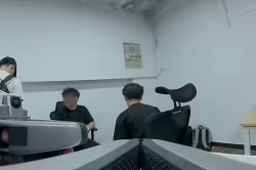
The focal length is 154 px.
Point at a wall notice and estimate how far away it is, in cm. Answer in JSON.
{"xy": [130, 55], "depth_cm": 337.4}
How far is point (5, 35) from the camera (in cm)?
193.9
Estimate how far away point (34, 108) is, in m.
2.083
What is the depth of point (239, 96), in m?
2.289
